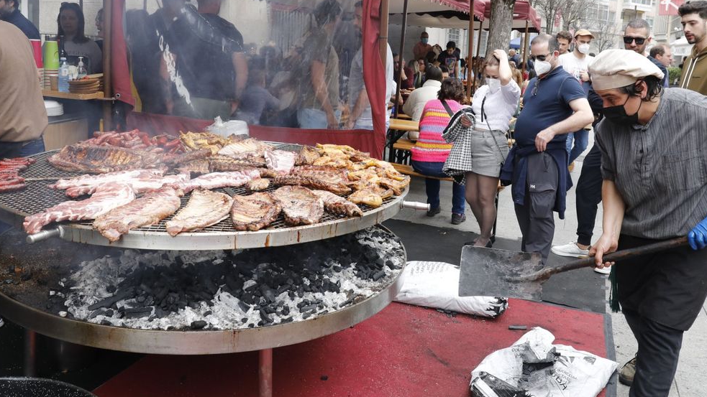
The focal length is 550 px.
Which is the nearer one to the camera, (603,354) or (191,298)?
(191,298)

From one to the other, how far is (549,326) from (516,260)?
1185 millimetres

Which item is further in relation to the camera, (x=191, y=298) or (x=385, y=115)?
(x=385, y=115)

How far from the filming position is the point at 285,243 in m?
2.72

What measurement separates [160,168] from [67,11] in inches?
180

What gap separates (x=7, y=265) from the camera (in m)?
3.46

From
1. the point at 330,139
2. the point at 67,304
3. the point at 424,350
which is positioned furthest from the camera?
the point at 330,139

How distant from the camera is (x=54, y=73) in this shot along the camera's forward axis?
19.6 ft

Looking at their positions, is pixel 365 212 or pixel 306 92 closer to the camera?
pixel 365 212

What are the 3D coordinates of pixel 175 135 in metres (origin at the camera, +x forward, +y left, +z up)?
(6.81, 2.21, 0.79)

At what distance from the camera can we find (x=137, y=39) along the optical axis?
275 inches

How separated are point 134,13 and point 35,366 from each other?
504 centimetres

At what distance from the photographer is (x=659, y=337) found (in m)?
3.14

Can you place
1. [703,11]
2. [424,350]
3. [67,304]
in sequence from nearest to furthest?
[67,304] < [424,350] < [703,11]

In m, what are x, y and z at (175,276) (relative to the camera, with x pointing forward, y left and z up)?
(3.24, 1.05, -0.46)

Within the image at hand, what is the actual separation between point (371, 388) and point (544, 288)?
103 inches

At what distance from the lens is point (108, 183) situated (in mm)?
3194

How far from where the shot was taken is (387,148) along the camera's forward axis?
468 inches

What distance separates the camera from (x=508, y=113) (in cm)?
579

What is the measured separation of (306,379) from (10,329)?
242cm

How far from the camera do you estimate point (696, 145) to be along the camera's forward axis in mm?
2933

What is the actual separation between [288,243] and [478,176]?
3.72 m

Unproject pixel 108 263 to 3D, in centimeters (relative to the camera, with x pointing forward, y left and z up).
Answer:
(346, 153, -41)
